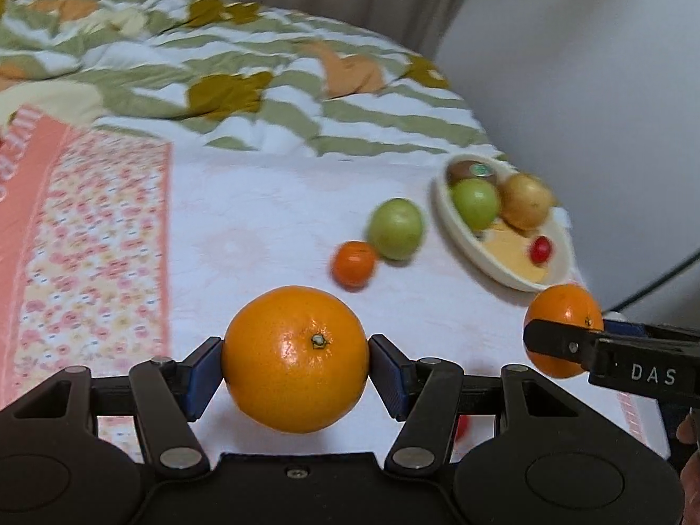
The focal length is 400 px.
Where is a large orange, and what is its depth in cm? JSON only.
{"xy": [296, 348], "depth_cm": 12.9}
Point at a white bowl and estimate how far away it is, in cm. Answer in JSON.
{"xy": [560, 269], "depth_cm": 38.6}
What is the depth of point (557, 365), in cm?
17.0
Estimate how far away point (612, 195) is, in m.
0.735
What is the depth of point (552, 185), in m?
0.916
